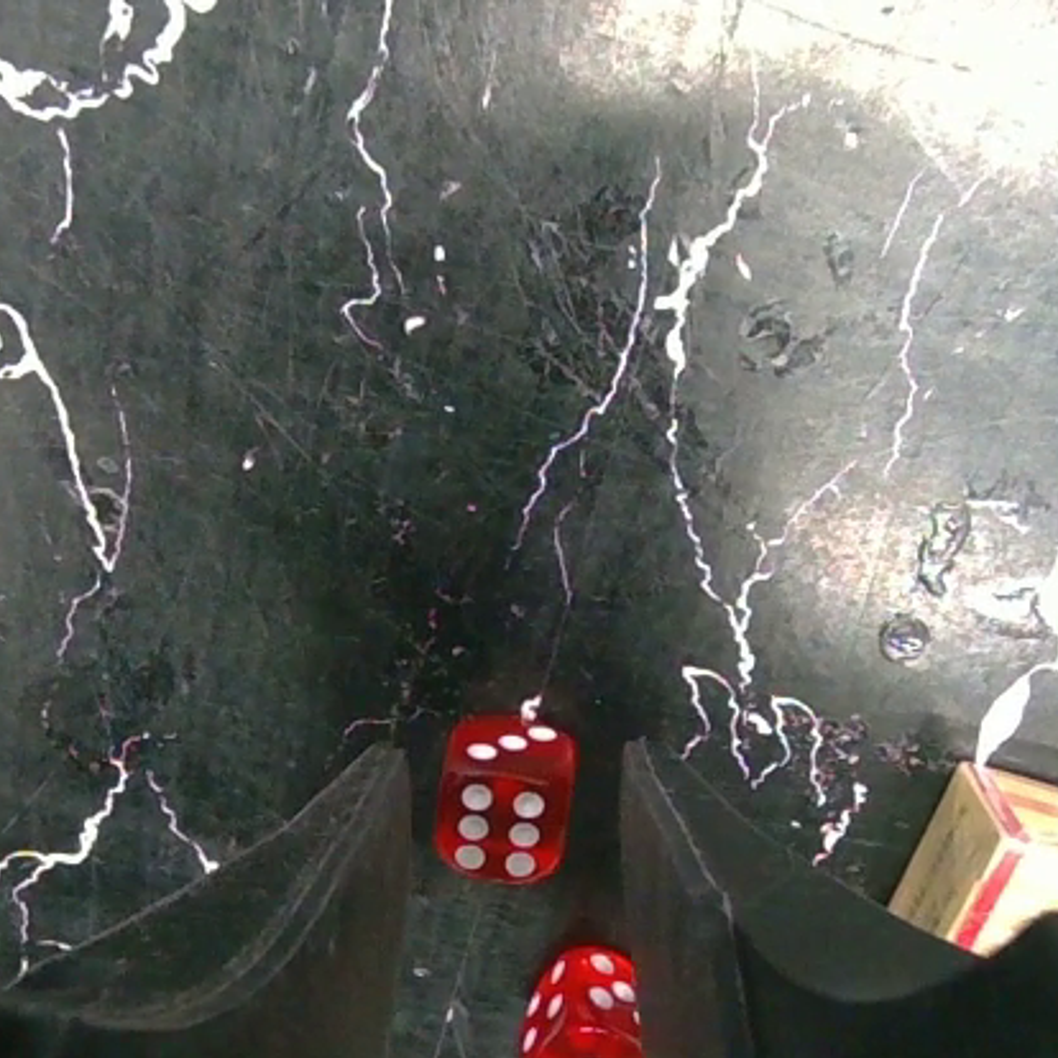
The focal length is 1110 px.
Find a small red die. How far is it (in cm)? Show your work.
Pixel: (509, 755)
Opposite edges: (492, 881), (515, 717)
Size in pixels = √((515 - 492)² + (881 - 717)²) = 166 px
Physical size ≈ 2.3 cm
Distance = focal length · physical size / size in pixels = 1110 · 2.3 / 166 = 15.4 cm
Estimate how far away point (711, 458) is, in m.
0.14
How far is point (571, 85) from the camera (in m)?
0.13
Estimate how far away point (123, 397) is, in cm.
14.7
